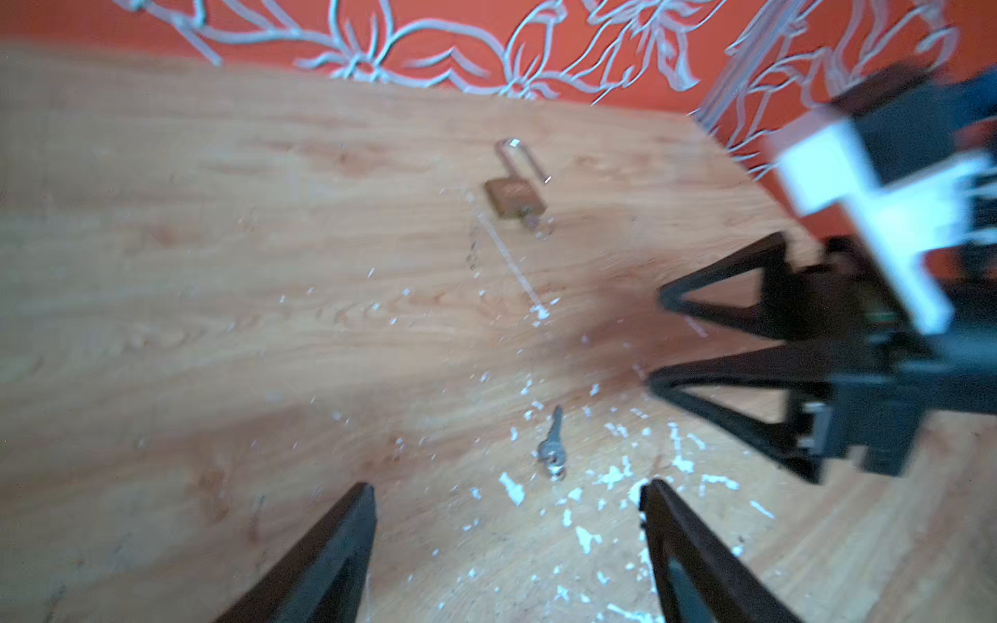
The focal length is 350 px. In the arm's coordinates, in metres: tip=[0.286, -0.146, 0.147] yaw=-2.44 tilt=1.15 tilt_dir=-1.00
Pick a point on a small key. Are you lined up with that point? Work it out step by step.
Small key: pixel (552, 452)
Where the gripper would land if it went straight down: (437, 552)
Offset right in the picture ≈ 0.076 m
Offset up in the picture ≈ 0.056 m
Picture right, in the arm's axes = (cos(yaw), sin(yaw)) = (cos(-2.44), sin(-2.44)) = (-0.764, -0.645)
Picture up, in the arm's axes = (-sin(yaw), cos(yaw)) = (0.645, -0.764)
Move = offset right * picture right + offset up * picture up = 0.076 * (-0.764, -0.645) + 0.056 * (0.645, -0.764) = (-0.022, -0.092) m
Goal = tip + move = (0.286, -0.146) + (-0.022, -0.092) = (0.264, -0.238) m
Distance to move = sqrt((-0.022)^2 + (-0.092)^2) = 0.095 m
Lined up (within 0.02 m)? 0.095 >= 0.02, so no
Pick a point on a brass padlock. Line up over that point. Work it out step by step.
Brass padlock: pixel (517, 202)
Where the gripper would land if it went straight down: (437, 552)
Offset right in the picture ≈ 0.051 m
Offset up in the picture ≈ 0.295 m
Picture right, in the arm's axes = (cos(yaw), sin(yaw)) = (cos(-2.44), sin(-2.44)) = (-0.764, -0.645)
Picture up, in the arm's axes = (-sin(yaw), cos(yaw)) = (0.645, -0.764)
Move = offset right * picture right + offset up * picture up = 0.051 * (-0.764, -0.645) + 0.295 * (0.645, -0.764) = (0.151, -0.258) m
Goal = tip + move = (0.286, -0.146) + (0.151, -0.258) = (0.437, -0.404) m
Distance to move = sqrt(0.151^2 + (-0.258)^2) = 0.299 m
Lined up already (within 0.02 m)? 0.299 >= 0.02, so no
